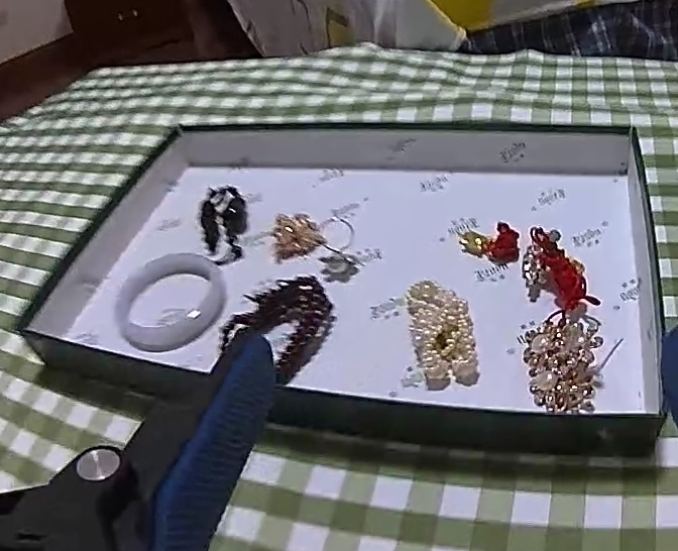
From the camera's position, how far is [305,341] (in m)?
0.305

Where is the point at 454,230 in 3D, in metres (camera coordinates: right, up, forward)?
(0.067, 0.026, 0.355)

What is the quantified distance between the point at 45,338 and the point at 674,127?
417 mm

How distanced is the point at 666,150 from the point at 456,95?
164 millimetres

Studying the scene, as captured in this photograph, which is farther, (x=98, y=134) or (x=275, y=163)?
(x=98, y=134)

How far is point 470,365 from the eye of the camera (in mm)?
274

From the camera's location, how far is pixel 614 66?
0.509 m

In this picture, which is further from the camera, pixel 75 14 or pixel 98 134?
pixel 75 14

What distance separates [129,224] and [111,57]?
2.000 metres

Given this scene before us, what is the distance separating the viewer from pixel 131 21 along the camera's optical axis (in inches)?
81.21

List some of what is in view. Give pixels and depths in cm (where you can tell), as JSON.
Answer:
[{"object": "bangle", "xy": [175, 300]}, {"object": "brooch", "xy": [563, 362], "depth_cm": 25.5}, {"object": "red beads", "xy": [284, 310], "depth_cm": 32.7}, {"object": "pearl strand", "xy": [442, 332]}]

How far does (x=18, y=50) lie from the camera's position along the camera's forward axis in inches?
90.09

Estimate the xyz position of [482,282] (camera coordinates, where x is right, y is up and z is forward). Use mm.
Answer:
(75, -4, 321)

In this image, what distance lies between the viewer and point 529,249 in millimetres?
322

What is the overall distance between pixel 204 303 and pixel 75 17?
6.842 ft

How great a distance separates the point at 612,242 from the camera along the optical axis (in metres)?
0.319

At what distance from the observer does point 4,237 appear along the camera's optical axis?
452mm

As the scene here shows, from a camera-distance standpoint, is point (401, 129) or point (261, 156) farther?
point (261, 156)
